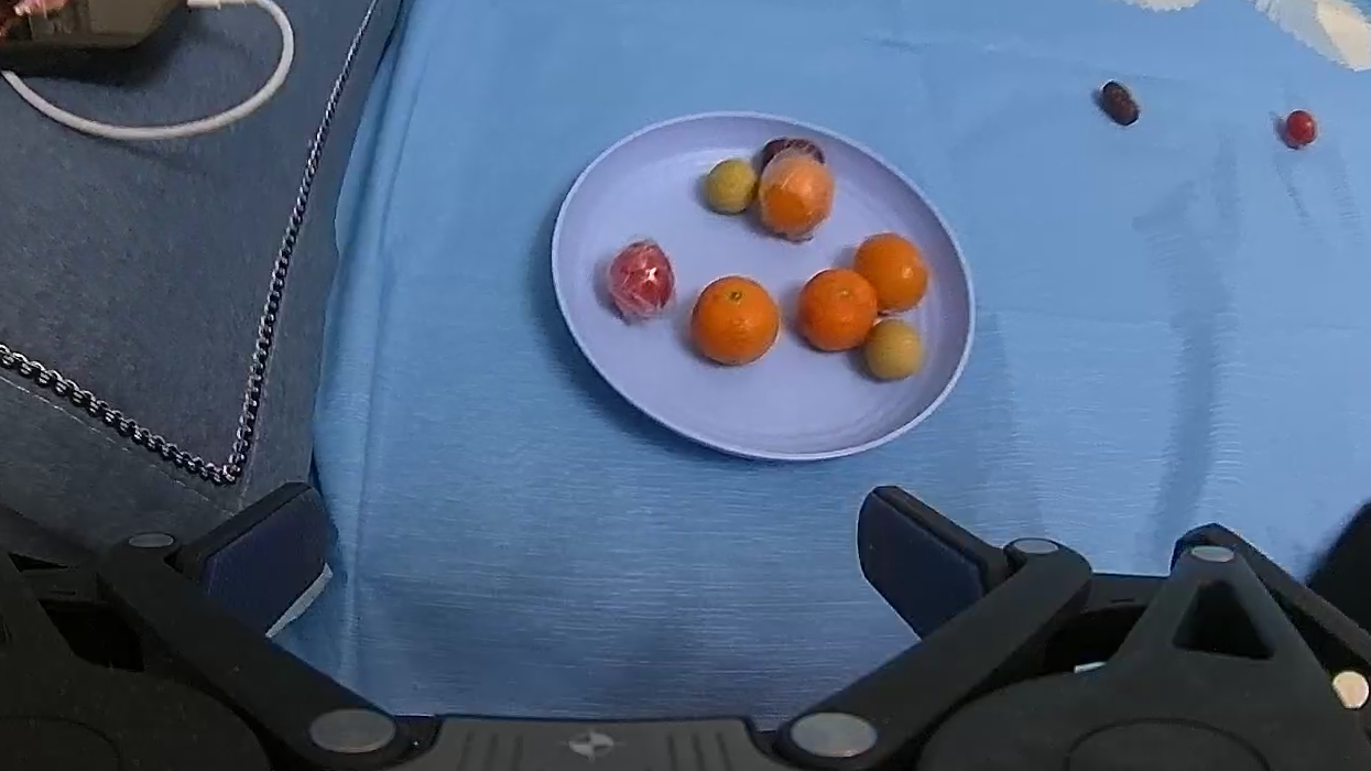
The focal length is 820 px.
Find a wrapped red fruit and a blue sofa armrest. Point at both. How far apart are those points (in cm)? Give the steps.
Wrapped red fruit: at (642, 281), depth ≈ 36.1 cm
Blue sofa armrest: at (106, 264), depth ≈ 23.1 cm
Difference in the image plane ≈ 17.8 cm
Depth difference = 36.1 − 23.1 = 13.0 cm
Straight-line distance = √(difference in the image plane² + depth difference²) = √(17.8² + 13.0²) = 22.0 cm
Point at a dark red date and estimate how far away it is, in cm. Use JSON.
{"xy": [1119, 101], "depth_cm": 47.7}
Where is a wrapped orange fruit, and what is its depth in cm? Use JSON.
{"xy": [796, 193], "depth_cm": 38.7}
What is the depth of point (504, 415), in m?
0.348
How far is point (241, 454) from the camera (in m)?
0.271
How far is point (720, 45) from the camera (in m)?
0.508
